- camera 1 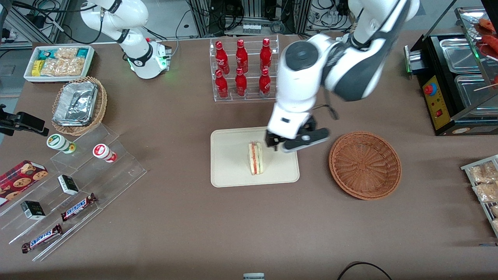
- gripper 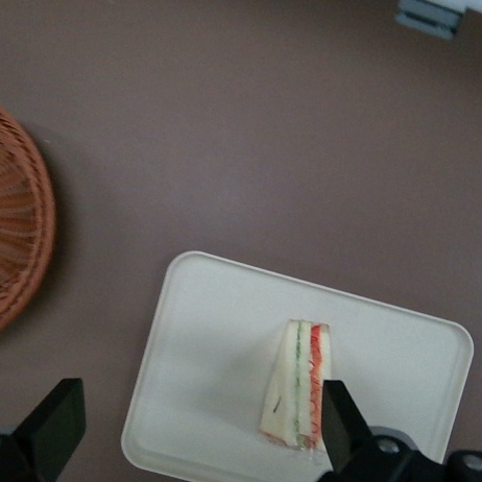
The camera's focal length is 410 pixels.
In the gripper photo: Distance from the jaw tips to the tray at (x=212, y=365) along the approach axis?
30.1 cm
